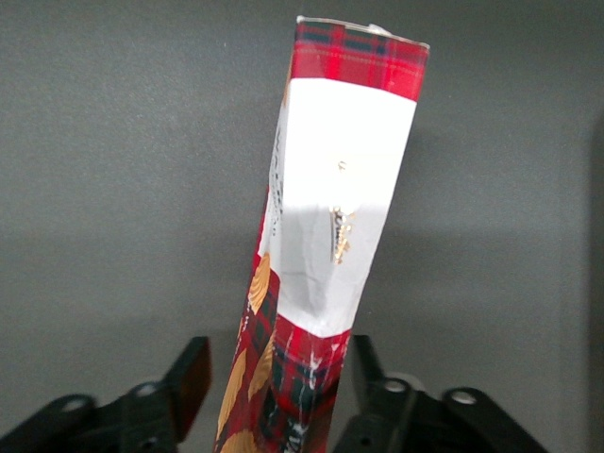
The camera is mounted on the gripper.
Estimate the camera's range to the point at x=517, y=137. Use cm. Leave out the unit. 21.6
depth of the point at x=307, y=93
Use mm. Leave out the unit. 107
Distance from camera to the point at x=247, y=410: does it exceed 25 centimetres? No.
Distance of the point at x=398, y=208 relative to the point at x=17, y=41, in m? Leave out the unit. 0.227
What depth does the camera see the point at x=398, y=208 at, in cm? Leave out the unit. 21.7
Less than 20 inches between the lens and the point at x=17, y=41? Yes.
